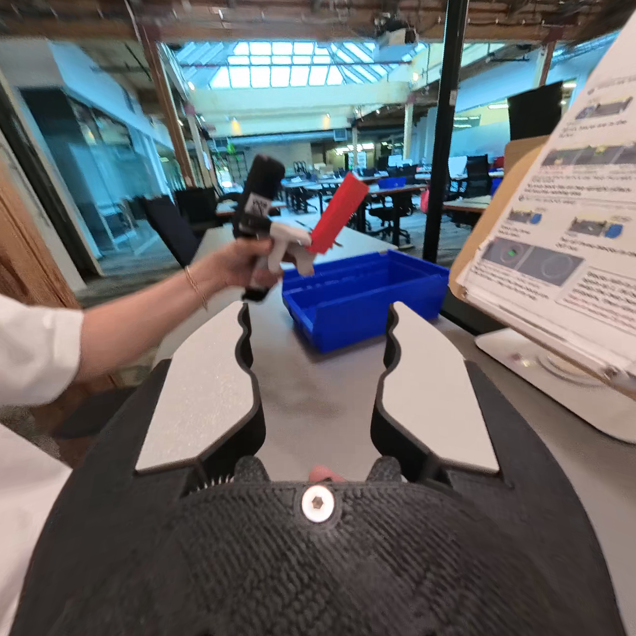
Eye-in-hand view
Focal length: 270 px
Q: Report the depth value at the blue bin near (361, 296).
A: 0.44 meters.
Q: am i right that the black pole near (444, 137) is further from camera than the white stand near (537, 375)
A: Yes.
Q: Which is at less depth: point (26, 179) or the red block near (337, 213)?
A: The red block near (337, 213).
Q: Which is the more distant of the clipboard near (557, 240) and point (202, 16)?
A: Point (202, 16).
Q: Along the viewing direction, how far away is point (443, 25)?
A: 4.49 meters.
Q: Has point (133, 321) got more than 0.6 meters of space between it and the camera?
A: No.
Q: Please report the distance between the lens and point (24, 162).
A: 3.16 meters.
